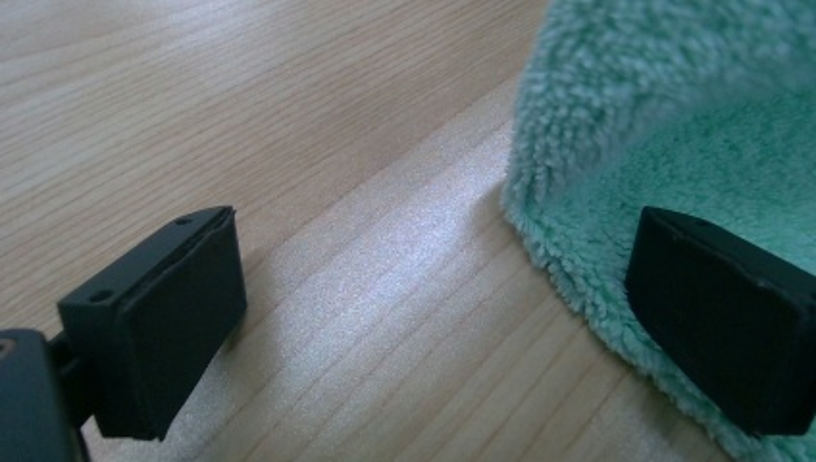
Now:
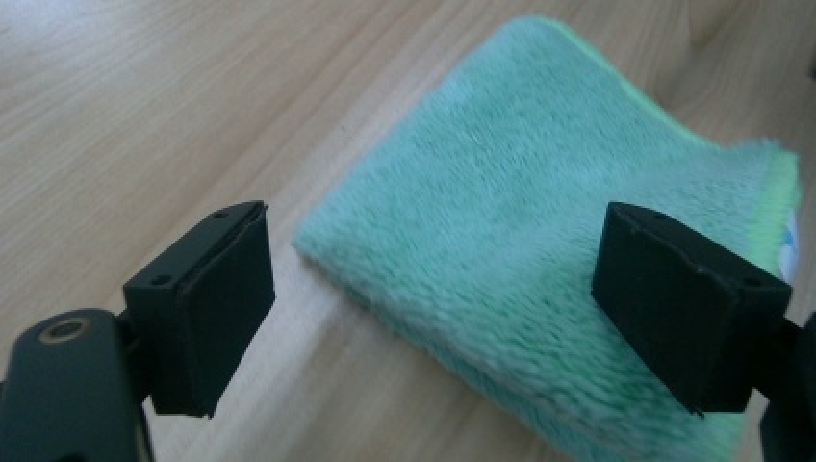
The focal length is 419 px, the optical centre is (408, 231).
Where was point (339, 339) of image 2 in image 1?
[582, 409]
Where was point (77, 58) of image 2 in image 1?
out of view
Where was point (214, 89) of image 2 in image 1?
[432, 29]
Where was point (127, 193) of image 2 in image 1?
[308, 130]
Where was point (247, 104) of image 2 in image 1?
[472, 55]
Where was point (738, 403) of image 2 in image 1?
on the gripper
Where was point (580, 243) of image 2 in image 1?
moved
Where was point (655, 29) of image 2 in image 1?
out of view
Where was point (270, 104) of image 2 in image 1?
[501, 61]
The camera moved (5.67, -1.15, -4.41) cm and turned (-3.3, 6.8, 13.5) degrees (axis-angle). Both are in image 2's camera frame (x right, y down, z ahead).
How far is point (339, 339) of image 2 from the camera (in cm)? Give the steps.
Same point in image 1: (582, 409)
Lens distortion: small
Corrected for the turn = (582, 409) rotated by (3.3, -6.8, -13.5) degrees = (555, 338)
Disparity in x = 555 - 339 = 216 px
Pixels from centre = 555 - 408 = 147 px
Depth = (focal length * move right - pixels from centre * move ahead) / disparity = (419 * 5.67 - 147 * (-4.41)) / 216 = (2375.73 - (-648.27)) / 216 = 3024 / 216 = 14.0 cm
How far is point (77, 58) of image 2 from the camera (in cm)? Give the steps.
Same point in image 1: out of view, so can't triangulate
Estimated depth ≈ 17.6 cm
